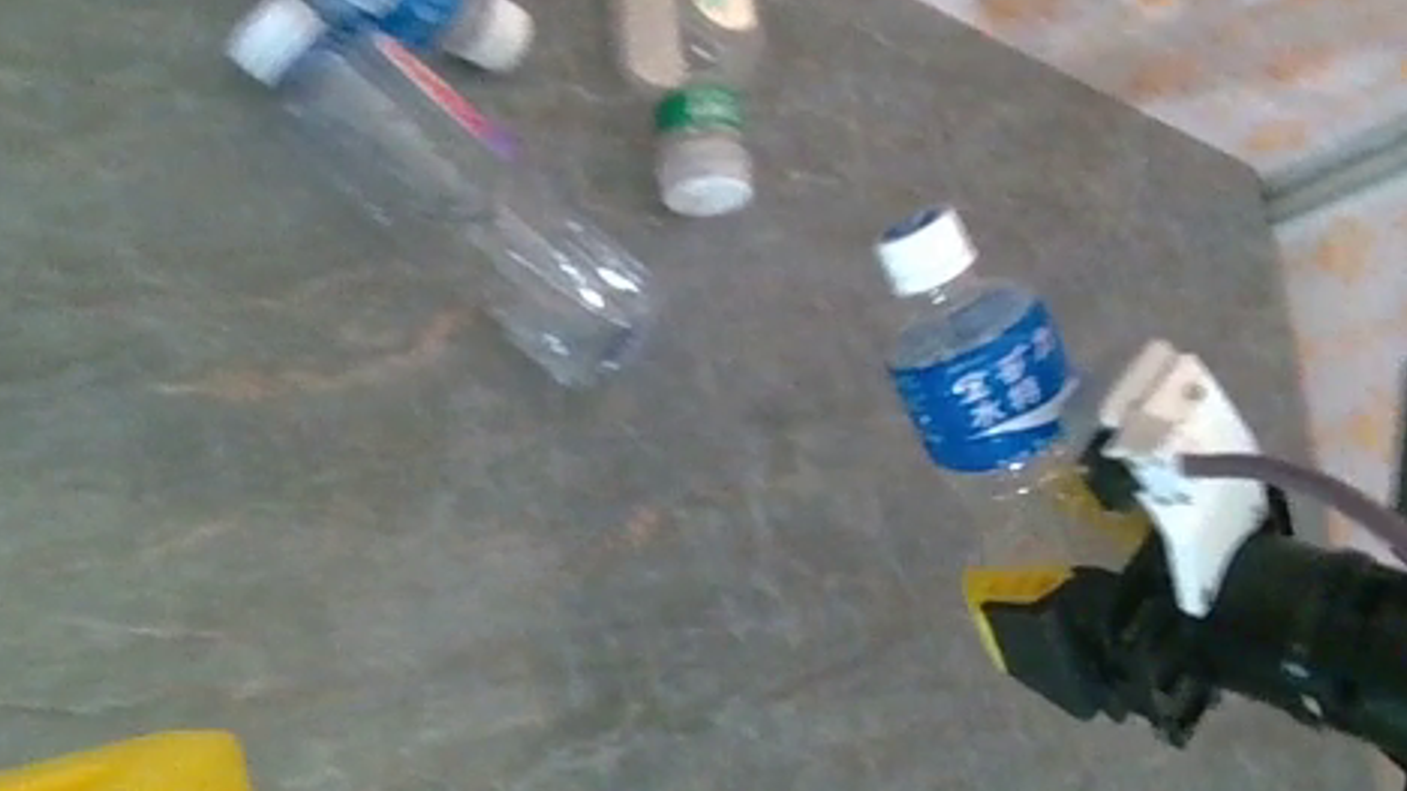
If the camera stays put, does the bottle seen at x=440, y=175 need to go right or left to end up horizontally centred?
right
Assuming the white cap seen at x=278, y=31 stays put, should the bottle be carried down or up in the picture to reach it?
up
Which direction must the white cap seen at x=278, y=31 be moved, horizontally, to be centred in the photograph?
right
